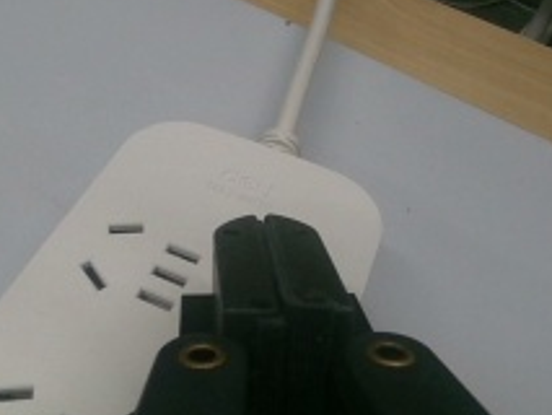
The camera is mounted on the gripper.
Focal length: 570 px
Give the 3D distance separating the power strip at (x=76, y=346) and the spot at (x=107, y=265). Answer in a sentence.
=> It comes to 1.9 centimetres.
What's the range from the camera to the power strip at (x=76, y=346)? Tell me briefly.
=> About 10.3 centimetres from the camera.
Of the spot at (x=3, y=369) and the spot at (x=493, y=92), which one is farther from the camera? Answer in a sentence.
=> The spot at (x=493, y=92) is more distant.
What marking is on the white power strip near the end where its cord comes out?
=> There is a faint raised logo or lettering in the same white as the casing.
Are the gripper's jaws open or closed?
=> Closed, or very nearly so
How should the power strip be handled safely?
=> Grip the casing, keep the slots dry
